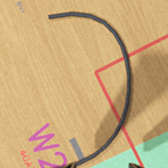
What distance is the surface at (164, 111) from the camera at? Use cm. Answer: Close to 16.8 cm.
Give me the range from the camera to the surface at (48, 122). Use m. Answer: Roughly 0.176 m.
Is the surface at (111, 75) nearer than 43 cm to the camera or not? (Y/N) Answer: Y
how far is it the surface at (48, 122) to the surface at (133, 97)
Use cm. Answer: About 7.9 cm apart.
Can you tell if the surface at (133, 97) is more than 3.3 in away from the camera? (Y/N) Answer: Y
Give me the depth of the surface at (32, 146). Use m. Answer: 0.175 m.
